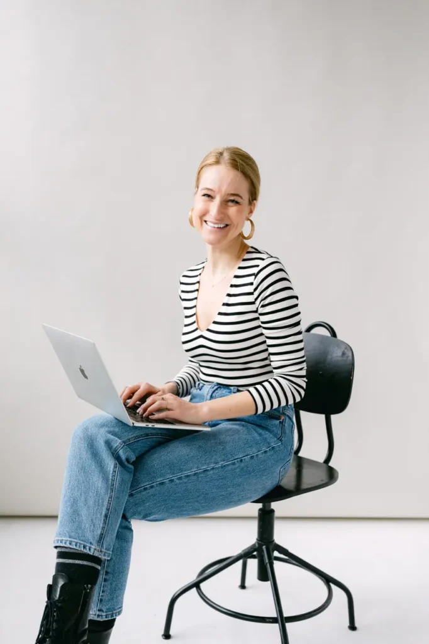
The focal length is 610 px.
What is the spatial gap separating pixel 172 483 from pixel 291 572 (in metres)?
1.01

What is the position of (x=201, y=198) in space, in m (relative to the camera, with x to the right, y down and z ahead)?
(-0.03, -0.32, 1.60)

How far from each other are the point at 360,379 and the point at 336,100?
1.09m

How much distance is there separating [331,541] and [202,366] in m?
1.11

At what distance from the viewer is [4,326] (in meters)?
2.41

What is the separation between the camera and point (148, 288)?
2426 millimetres

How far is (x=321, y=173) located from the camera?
2.38 meters

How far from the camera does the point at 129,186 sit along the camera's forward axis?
7.78ft

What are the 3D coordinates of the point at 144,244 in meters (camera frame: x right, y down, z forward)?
(-0.27, -0.30, 2.40)

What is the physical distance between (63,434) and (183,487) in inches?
51.0

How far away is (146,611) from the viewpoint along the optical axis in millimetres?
1824

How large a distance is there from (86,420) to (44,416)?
1.20 m

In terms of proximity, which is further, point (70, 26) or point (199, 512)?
point (70, 26)

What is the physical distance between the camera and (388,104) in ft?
7.78

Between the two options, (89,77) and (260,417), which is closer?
(260,417)

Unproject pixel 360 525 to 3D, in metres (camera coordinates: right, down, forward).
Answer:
(0.59, 0.82, 2.49)

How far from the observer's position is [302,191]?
2391 mm

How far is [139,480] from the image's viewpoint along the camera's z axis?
4.28ft

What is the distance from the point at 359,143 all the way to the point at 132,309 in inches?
43.1

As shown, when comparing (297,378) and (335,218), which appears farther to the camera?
(335,218)

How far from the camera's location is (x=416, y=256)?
2.44 metres
